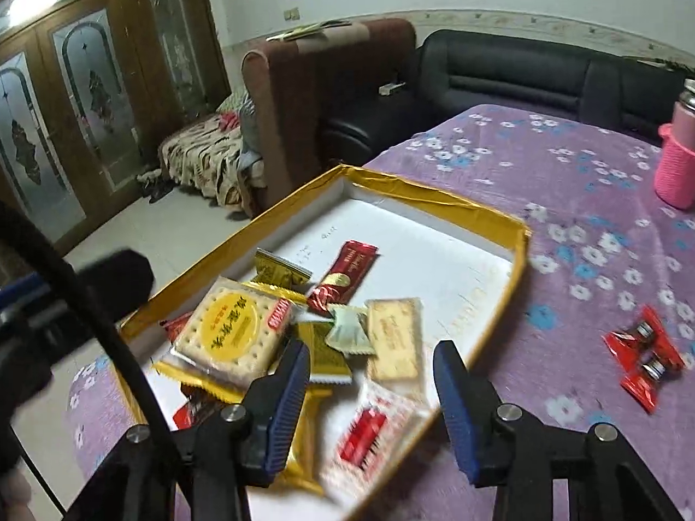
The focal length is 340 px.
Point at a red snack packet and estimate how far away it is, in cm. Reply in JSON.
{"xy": [336, 287], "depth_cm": 27.6}
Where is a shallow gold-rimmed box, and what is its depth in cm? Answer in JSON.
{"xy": [455, 253], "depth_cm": 31.0}
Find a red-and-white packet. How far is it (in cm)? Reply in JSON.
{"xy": [364, 450], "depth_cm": 17.7}
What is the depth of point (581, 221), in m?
0.299
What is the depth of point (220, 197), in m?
1.750
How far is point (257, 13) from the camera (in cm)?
206.9
